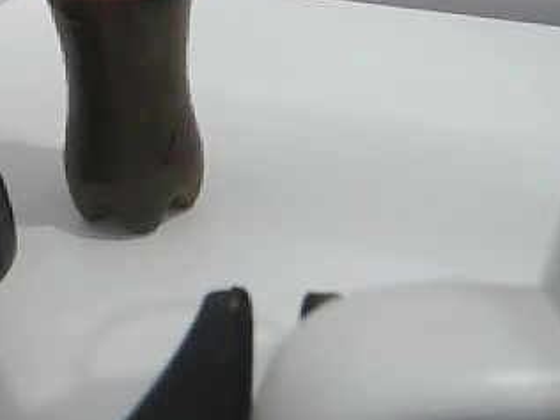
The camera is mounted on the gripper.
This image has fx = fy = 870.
- closer to camera: the surface at (500, 225) or the cola bottle located at (110, 45)?
- The cola bottle located at (110, 45).
- closer to camera: the surface at (84, 302) or the surface at (394, 307)?
- The surface at (394, 307).
- closer to camera: the surface at (311, 121) or the surface at (481, 295)?
- The surface at (481, 295).
- closer to camera: the surface at (401, 268) or the surface at (396, 397)?
- The surface at (396, 397).
